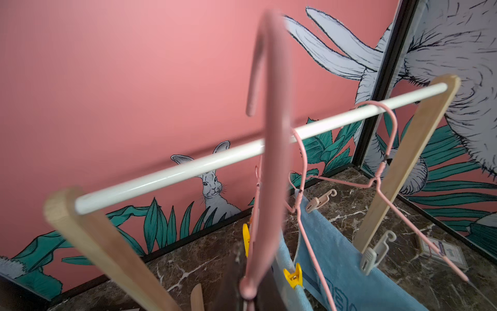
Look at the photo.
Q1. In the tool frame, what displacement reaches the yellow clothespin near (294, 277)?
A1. Right 7.4 centimeters / down 18.3 centimeters / forward 8.7 centimeters

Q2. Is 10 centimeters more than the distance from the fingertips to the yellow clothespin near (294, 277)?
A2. Nope

